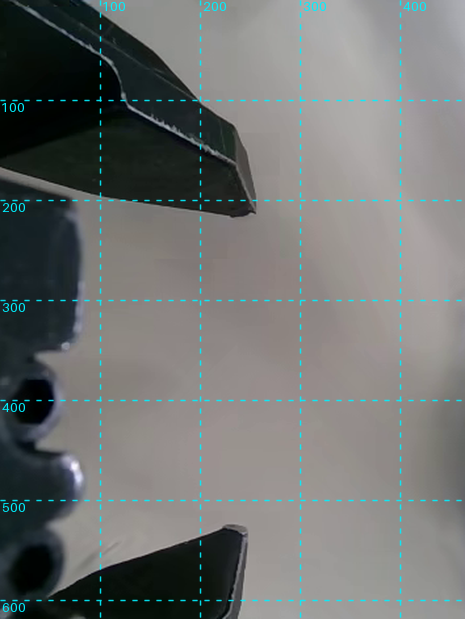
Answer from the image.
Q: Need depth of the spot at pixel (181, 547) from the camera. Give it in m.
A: 0.094 metres
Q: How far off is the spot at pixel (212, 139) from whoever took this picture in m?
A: 0.072 metres
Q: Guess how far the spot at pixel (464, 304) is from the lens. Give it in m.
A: 0.243 metres
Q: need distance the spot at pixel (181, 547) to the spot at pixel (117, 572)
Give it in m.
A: 0.013 metres
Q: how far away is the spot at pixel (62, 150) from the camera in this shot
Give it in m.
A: 0.066 metres
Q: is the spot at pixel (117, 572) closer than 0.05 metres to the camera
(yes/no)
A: no
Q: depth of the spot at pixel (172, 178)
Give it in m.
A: 0.078 metres
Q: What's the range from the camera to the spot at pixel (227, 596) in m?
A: 0.076 metres
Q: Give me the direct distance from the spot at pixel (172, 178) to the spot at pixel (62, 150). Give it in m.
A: 0.017 metres
